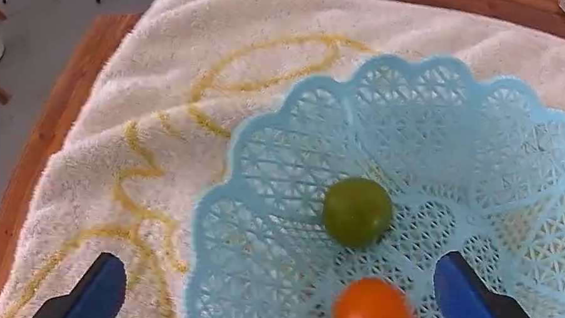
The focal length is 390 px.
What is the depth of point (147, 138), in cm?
22.6
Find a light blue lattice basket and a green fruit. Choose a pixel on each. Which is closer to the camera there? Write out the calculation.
Light blue lattice basket: at (490, 175), depth ≈ 19.5 cm
Green fruit: at (355, 206), depth ≈ 17.4 cm
Compare the depths: 17.4 < 19.5
Closer to the camera: green fruit
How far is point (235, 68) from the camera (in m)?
0.274
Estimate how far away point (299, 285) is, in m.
0.177
